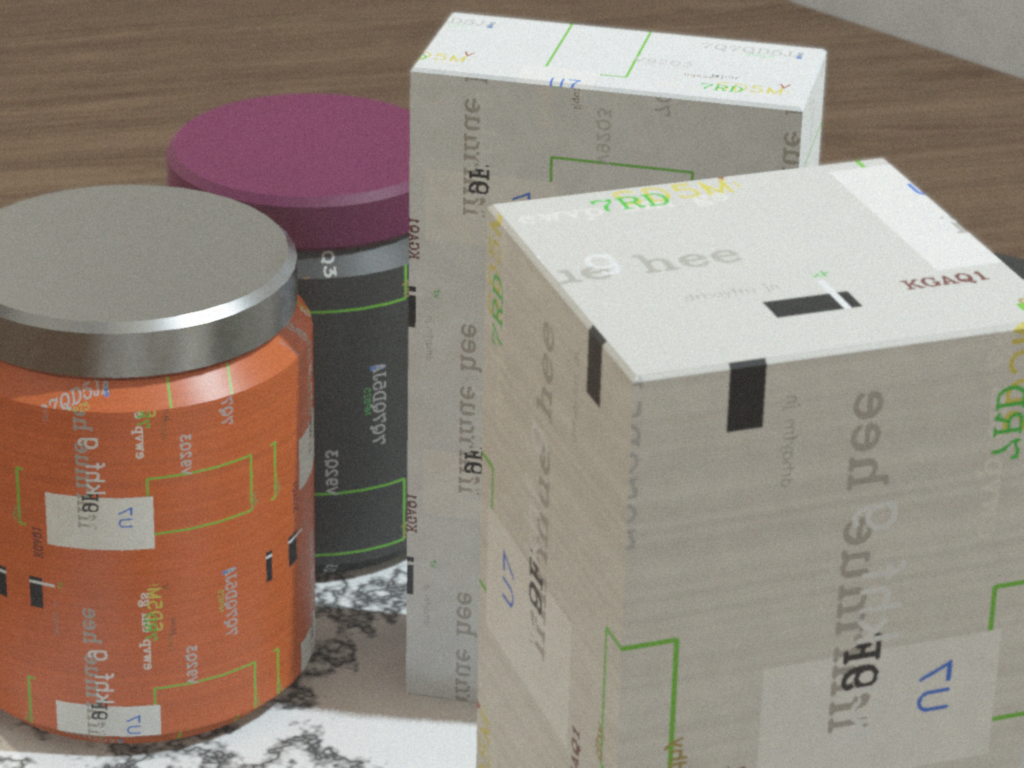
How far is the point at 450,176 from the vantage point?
0.705 meters

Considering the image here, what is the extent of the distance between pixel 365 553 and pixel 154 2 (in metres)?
3.225

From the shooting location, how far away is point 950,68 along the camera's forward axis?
3.820 metres

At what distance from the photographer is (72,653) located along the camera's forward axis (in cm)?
73.2

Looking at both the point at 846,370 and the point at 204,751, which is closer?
the point at 846,370

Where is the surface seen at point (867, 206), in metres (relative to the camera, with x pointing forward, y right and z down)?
(0.529, 0.060, -0.030)

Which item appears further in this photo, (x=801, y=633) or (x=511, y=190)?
(x=511, y=190)

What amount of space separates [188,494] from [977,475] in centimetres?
26.3

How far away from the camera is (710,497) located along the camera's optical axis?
0.483m

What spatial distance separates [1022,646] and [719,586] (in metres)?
0.060

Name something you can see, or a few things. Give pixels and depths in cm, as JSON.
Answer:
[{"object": "jar", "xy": [152, 463], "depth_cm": 70.9}]

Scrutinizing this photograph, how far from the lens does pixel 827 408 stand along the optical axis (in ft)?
1.585

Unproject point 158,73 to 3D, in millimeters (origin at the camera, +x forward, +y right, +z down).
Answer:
(3748, -426, -374)

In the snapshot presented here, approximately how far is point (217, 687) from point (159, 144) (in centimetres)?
284.8

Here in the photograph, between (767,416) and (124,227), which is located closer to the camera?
(767,416)

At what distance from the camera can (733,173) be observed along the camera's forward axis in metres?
0.690

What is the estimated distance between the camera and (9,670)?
74.2 centimetres

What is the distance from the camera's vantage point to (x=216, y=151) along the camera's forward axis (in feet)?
2.617
